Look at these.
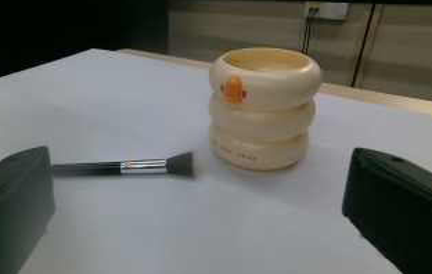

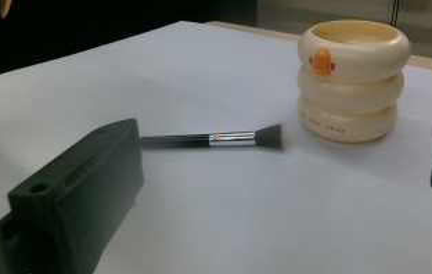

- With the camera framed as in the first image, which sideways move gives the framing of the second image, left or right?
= left
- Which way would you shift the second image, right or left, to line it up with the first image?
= left
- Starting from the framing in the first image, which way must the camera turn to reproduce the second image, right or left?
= left
